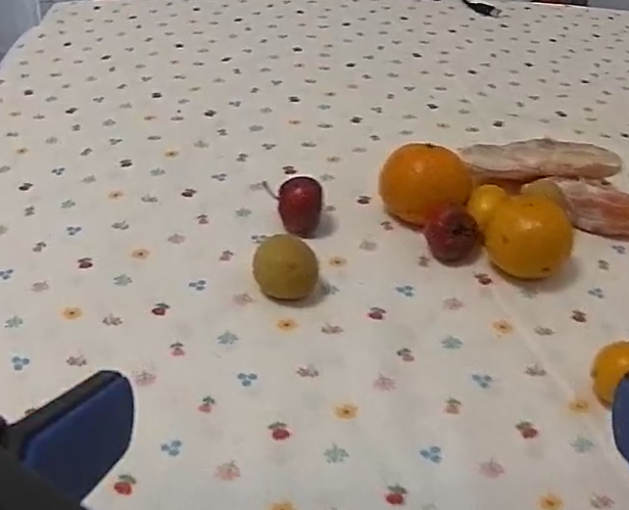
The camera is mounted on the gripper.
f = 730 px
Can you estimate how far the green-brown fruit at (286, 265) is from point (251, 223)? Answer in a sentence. It comes to 60 millimetres.
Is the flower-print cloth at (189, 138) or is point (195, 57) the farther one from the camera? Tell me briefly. point (195, 57)
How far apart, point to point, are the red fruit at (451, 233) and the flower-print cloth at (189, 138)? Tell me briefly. Somewhere around 172 millimetres.
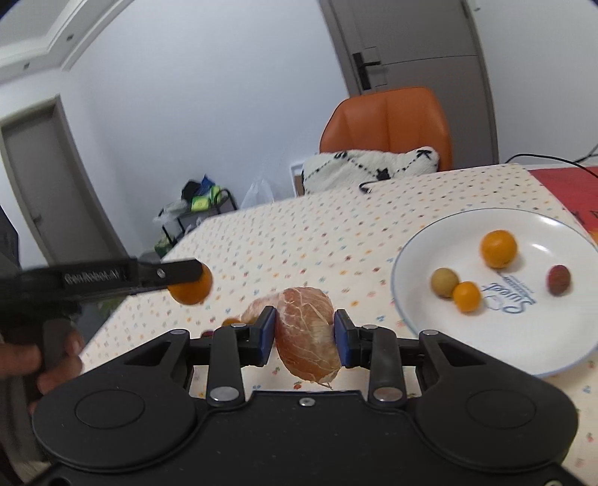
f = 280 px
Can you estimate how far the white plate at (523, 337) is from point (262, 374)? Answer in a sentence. It comes to 225 millimetres.
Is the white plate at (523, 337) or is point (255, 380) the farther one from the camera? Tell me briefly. point (255, 380)
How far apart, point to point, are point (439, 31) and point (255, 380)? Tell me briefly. Somewhere around 1853 millimetres.
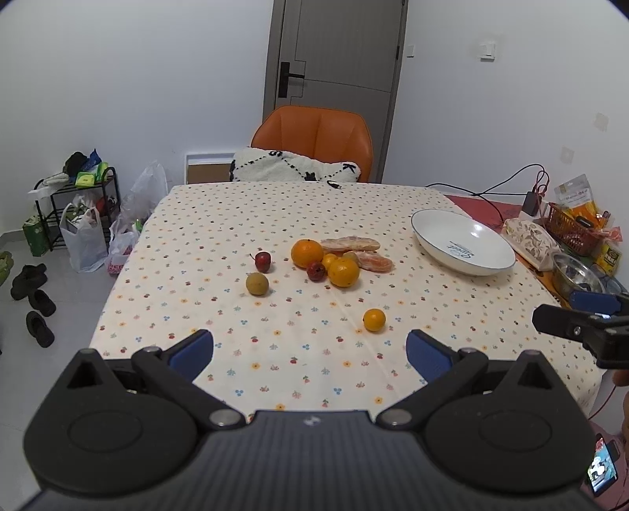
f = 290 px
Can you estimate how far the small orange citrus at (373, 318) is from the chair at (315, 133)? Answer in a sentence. It comes to 1001 millimetres.
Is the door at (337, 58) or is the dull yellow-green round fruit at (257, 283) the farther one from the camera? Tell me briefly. the door
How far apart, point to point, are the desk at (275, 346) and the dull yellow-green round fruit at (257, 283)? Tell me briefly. Somewhere around 86 millimetres.
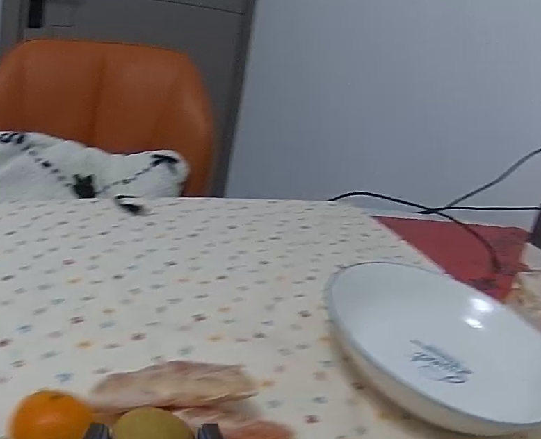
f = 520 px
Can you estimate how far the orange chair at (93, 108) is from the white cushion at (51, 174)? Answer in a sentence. It comes to 204 millimetres.
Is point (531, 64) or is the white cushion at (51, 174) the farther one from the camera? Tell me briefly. point (531, 64)
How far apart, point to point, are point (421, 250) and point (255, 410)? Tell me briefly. Somewhere around 412 millimetres.
